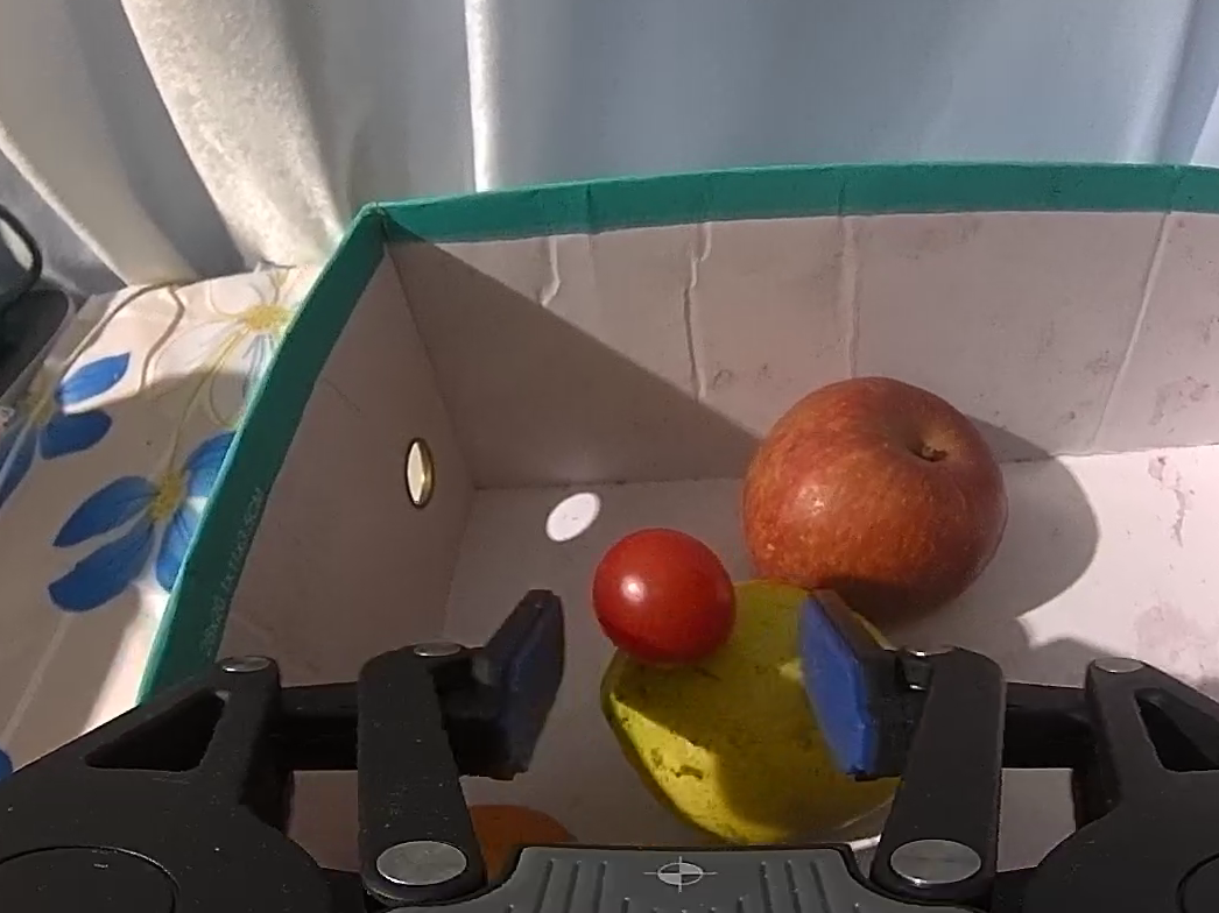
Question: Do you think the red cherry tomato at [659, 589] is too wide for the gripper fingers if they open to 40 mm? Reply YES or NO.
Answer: NO

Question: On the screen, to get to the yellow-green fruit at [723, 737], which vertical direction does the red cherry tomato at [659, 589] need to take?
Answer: Down

